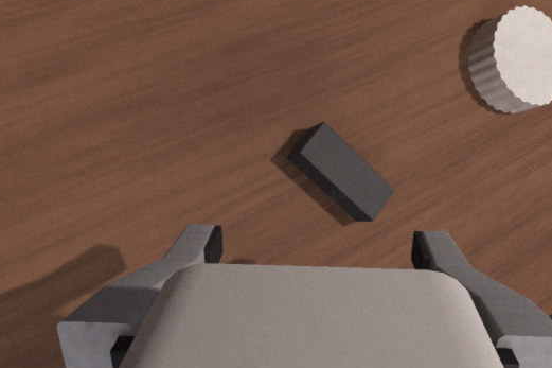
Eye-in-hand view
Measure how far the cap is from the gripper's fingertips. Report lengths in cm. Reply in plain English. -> Close to 18 cm.
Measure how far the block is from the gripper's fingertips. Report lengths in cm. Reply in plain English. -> Close to 7 cm.
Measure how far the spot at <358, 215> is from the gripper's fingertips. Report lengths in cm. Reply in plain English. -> Close to 8 cm.
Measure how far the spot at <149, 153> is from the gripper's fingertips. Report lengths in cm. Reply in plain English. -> Close to 9 cm.
